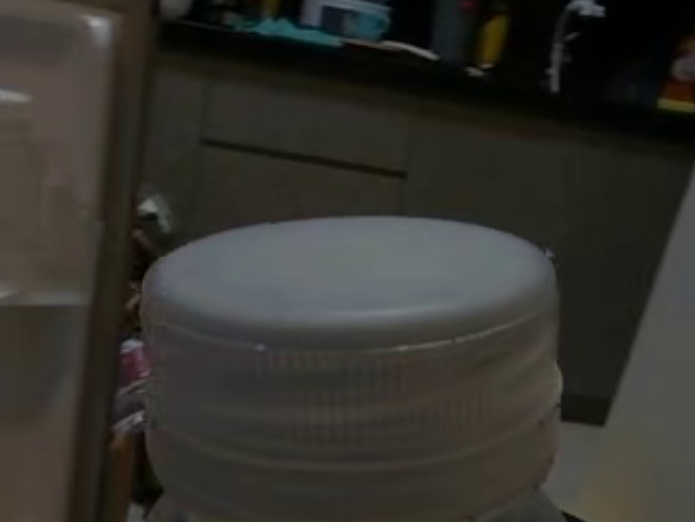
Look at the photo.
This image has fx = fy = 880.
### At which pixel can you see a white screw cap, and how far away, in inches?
column 350, row 382, 2.4 inches

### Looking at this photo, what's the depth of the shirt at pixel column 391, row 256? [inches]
Not visible

